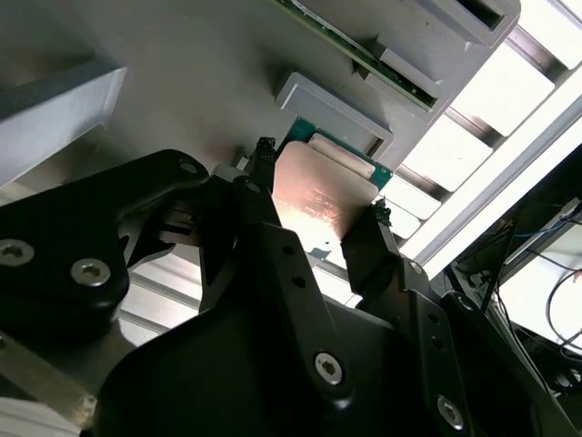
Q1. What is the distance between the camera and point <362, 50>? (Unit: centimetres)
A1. 15.2 cm

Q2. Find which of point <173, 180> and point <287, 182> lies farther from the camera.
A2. point <287, 182>

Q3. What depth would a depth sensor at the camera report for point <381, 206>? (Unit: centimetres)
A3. 14.6 cm

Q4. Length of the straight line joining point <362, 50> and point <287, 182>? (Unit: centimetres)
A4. 6.6 cm

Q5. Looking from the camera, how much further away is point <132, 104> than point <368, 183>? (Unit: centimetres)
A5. 3.7 cm

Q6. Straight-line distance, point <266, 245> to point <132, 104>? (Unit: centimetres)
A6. 13.4 cm

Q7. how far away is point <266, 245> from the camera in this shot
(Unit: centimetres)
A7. 8.4 cm

